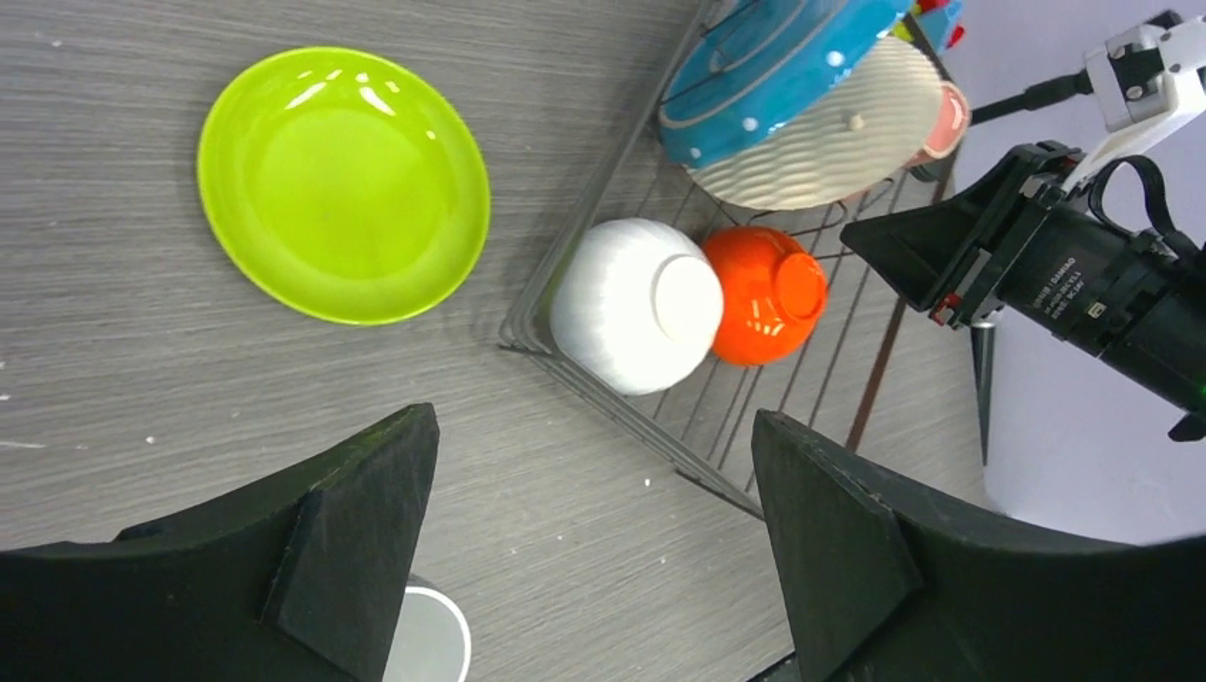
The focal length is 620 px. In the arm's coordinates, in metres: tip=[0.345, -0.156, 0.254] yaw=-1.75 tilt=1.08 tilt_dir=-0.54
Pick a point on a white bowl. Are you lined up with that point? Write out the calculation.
White bowl: at (634, 304)
Where the gripper would land if it went straight down: (360, 408)
Offset right in the image ≈ 0.132 m
Offset up in the image ≈ 0.061 m
Image right, in the arm's axes = (cos(yaw), sin(yaw)) = (cos(-1.75), sin(-1.75)) = (-0.178, -0.984)
Image up, in the arm's axes = (-sin(yaw), cos(yaw)) = (0.984, -0.178)
Move = offset right × image right + offset up × image up = 0.132 × (-0.178, -0.984) + 0.061 × (0.984, -0.178) = (0.037, -0.141) m
Target = tip + move = (0.345, -0.156) + (0.037, -0.141) = (0.382, -0.297) m
Distance to move = √(0.037² + (-0.141)²) = 0.146 m
Lined up (within 0.02 m)? 0.146 ≥ 0.02, so no
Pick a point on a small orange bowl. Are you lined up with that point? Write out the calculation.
Small orange bowl: at (765, 294)
Where the gripper would land if it went straight down: (360, 408)
Offset right in the image ≈ 0.250 m
Offset up in the image ≈ 0.080 m
Image right, in the arm's axes = (cos(yaw), sin(yaw)) = (cos(-1.75), sin(-1.75)) = (-0.178, -0.984)
Image up, in the arm's axes = (-sin(yaw), cos(yaw)) = (0.984, -0.178)
Move = offset right × image right + offset up × image up = 0.250 × (-0.178, -0.984) + 0.080 × (0.984, -0.178) = (0.034, -0.260) m
Target = tip + move = (0.345, -0.156) + (0.034, -0.260) = (0.379, -0.416) m
Distance to move = √(0.034² + (-0.260)²) = 0.262 m
Lined up (within 0.02 m)? 0.262 ≥ 0.02, so no
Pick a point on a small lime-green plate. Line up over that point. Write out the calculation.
Small lime-green plate: at (344, 183)
Where the gripper would land if it went straight down: (360, 408)
Offset right in the image ≈ -0.016 m
Offset up in the image ≈ 0.125 m
Image right, in the arm's axes = (cos(yaw), sin(yaw)) = (cos(-1.75), sin(-1.75)) = (-0.178, -0.984)
Image up, in the arm's axes = (-sin(yaw), cos(yaw)) = (0.984, -0.178)
Move = offset right × image right + offset up × image up = -0.016 × (-0.178, -0.984) + 0.125 × (0.984, -0.178) = (0.126, -0.007) m
Target = tip + move = (0.345, -0.156) + (0.126, -0.007) = (0.471, -0.163) m
Distance to move = √(0.126² + (-0.007)²) = 0.126 m
Lined up before the move (within 0.02 m)? 0.126 ≥ 0.02, so no
